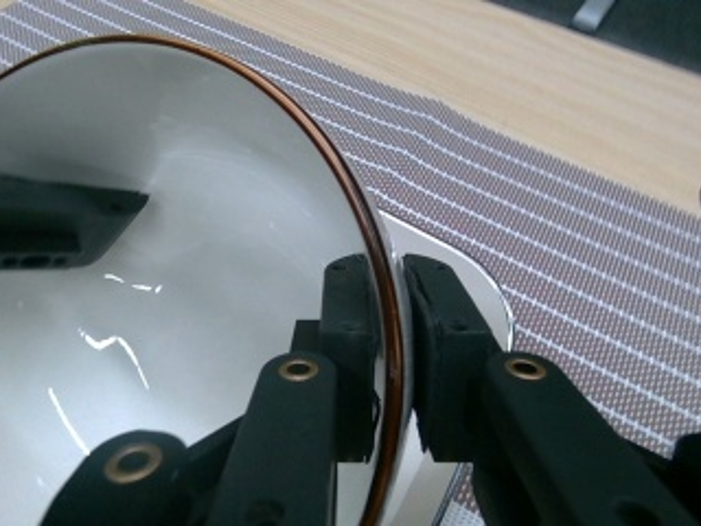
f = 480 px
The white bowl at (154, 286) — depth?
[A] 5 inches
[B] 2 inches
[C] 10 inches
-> A
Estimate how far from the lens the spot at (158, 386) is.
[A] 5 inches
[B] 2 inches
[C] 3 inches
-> A
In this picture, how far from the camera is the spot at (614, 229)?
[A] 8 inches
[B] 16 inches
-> A
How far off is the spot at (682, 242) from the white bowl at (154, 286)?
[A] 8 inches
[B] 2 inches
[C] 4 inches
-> A
